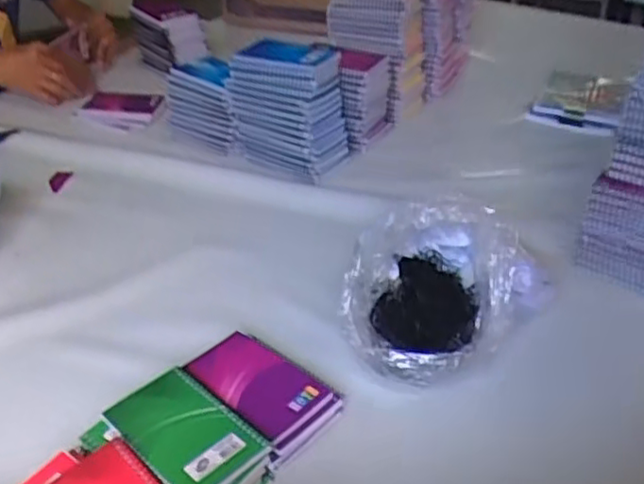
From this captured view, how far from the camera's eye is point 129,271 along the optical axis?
2.663 feet

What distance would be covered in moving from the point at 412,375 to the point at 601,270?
0.301 meters

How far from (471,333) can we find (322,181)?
0.381 metres

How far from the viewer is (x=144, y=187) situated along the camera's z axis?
37.01 inches

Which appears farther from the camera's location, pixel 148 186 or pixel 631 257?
pixel 148 186

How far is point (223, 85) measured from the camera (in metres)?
0.988

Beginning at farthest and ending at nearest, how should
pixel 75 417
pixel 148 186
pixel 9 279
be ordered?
1. pixel 148 186
2. pixel 9 279
3. pixel 75 417

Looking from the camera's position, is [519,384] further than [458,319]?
Yes

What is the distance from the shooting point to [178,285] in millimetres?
775

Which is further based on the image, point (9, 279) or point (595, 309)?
point (9, 279)

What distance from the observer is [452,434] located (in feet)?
2.234

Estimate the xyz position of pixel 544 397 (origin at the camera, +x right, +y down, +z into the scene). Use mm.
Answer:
(244, 170, 742)

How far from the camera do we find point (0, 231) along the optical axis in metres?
0.891

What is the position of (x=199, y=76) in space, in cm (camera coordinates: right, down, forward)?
(-18.5, -25.1, 102.3)

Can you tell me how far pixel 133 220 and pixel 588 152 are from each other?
2.163ft

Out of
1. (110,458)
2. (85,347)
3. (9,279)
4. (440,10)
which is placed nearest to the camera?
(110,458)

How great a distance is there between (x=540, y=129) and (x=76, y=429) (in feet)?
2.700

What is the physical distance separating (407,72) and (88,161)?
1.718 ft

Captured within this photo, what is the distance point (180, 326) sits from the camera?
74.0cm

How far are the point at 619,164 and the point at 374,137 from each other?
396 millimetres

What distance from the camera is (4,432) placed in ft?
2.004

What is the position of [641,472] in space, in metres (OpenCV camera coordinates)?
(0.362, 0.261, 0.767)

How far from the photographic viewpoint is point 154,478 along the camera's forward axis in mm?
520
